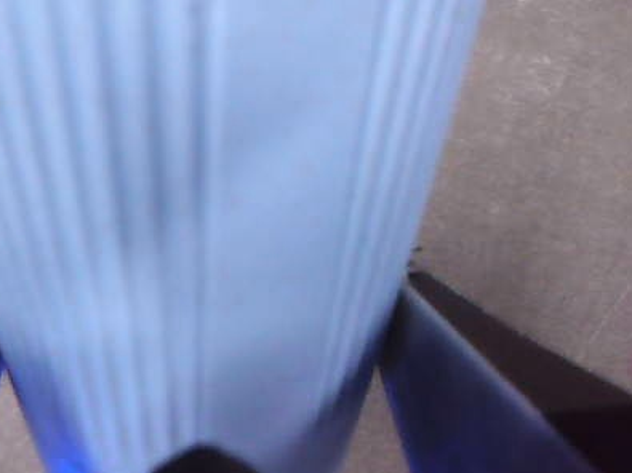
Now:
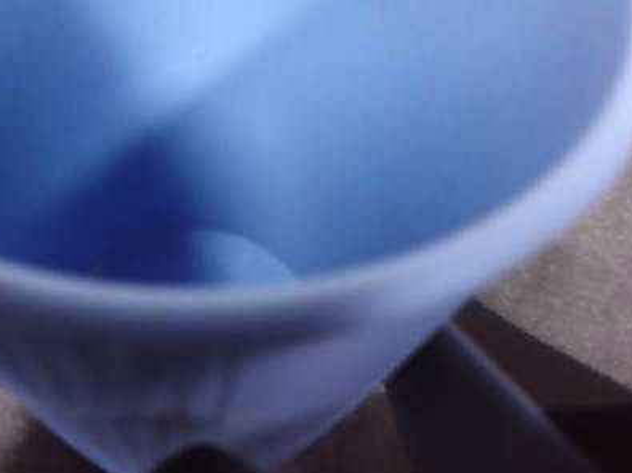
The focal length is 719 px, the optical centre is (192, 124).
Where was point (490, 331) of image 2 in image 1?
on the gripper
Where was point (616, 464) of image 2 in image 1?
on the gripper
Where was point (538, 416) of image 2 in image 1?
on the gripper
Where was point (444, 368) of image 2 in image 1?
on the gripper
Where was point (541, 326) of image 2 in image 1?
on the gripper
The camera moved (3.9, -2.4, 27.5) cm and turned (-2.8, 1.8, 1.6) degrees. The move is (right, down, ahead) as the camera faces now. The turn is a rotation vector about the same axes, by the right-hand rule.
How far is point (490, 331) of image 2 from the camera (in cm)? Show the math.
Match in image 1: it moves with the camera, so can't triangulate
Depth ≈ 10.8 cm
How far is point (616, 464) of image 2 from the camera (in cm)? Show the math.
Match in image 1: it moves with the camera, so can't triangulate
Depth ≈ 8.4 cm
